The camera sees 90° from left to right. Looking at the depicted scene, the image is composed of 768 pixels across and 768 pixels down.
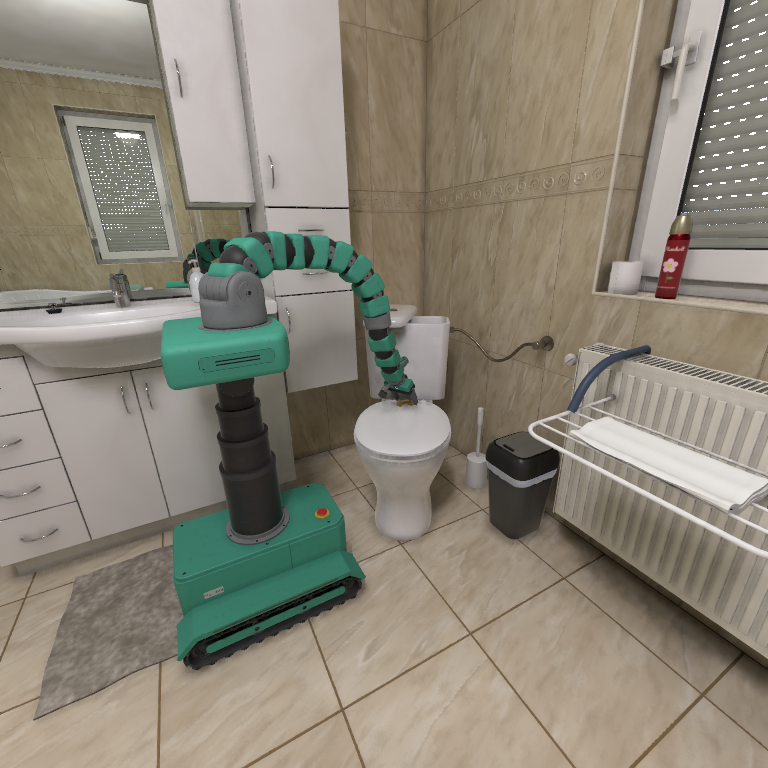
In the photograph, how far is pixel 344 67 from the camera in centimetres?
158.9

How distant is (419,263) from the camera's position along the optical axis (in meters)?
2.032

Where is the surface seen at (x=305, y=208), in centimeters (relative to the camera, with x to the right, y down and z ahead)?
(-29.1, -65.1, 141.9)

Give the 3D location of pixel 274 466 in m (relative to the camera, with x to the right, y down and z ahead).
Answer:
(-0.332, 0.250, 1.158)

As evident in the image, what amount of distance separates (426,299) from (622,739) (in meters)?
1.790

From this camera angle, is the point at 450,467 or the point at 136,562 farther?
the point at 450,467

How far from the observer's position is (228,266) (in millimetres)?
931

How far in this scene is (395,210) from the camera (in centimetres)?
187.8

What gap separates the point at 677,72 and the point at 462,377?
1275 mm

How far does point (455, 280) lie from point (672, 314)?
96.0 cm

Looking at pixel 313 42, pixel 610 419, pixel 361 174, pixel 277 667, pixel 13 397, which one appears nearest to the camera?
pixel 610 419

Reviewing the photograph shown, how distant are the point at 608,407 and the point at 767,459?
34.3cm

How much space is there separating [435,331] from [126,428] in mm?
1204

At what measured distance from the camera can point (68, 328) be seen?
1044 mm

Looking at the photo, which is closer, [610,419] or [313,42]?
[610,419]

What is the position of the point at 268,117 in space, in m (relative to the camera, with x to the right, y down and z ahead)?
(-0.379, -0.876, 1.256)

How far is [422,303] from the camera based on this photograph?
2.117 meters

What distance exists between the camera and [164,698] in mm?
979

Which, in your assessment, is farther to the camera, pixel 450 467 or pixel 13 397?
pixel 450 467

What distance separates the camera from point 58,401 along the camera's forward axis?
3.942 ft

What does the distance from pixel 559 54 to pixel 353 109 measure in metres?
0.835

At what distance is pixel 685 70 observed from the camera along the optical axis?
103.3 centimetres

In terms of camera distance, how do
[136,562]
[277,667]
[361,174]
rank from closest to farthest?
1. [277,667]
2. [136,562]
3. [361,174]
